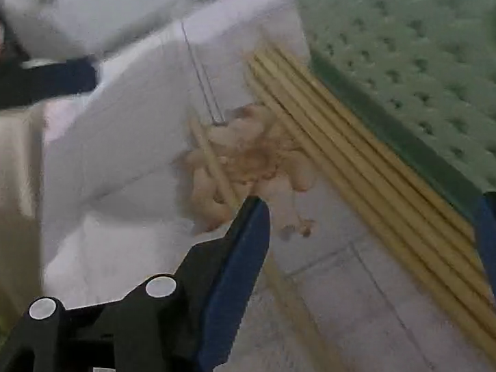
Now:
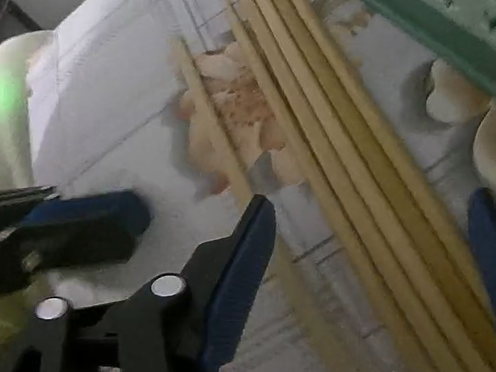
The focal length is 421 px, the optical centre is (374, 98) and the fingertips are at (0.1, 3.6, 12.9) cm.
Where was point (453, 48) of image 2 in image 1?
[399, 143]
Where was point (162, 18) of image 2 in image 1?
[178, 89]
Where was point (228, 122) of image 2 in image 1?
[226, 177]
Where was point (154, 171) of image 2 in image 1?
[158, 209]
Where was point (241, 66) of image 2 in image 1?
[241, 138]
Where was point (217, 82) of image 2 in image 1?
[220, 148]
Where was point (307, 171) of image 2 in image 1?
[293, 218]
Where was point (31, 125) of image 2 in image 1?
[45, 157]
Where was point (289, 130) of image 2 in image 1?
[277, 188]
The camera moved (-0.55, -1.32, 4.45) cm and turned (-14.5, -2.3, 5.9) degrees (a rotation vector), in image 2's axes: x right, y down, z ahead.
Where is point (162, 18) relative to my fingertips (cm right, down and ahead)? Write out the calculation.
Match in image 1: (178, 89)
Lens distortion: too large to triangulate
Estimated depth ≈ 20.0 cm
Right of the camera ≈ -11.3 cm
Down from the camera ≈ -4.2 cm
Offset = (right, down, depth) − fingertips = (-11.3, -4.2, 20.0) − (0.1, 3.6, 12.9) = (-11.4, -7.8, 7.1) cm
Would the fingertips close on that exact spot? no
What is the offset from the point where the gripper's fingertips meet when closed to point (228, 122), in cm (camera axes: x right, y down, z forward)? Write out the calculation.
Match in image 1: (226, 177)
Lens distortion: too large to triangulate
Estimated depth ≈ 15.6 cm
Right of the camera ≈ -5.7 cm
Down from the camera ≈ 0.9 cm
Offset = (right, down, depth) − fingertips = (-5.7, 0.9, 15.6) − (0.1, 3.6, 12.9) = (-5.8, -2.7, 2.7) cm
Would the fingertips close on that exact spot? no
